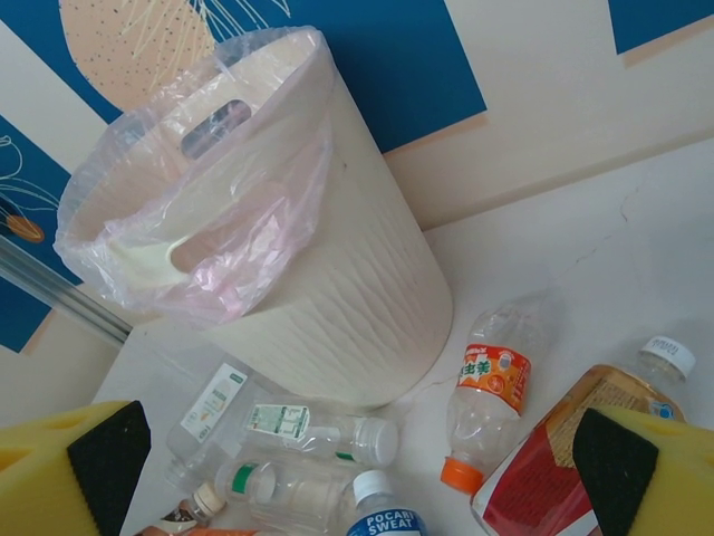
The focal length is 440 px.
The thin plastic liner at (190, 207): move left or right to align with the gripper?
Answer: right
Horizontally in the photo, is the path from the blue Pocari Sweat bottle at (380, 514) to the white cap at (663, 346) to the right or to the left?
Answer: right
To get to the white cap at (663, 346), does the blue Pocari Sweat bottle at (380, 514) need to travel up or down in the frame?
Answer: up
From the thin plastic liner at (190, 207), is the white cap at (663, 346) down or up in the frame?
Answer: down
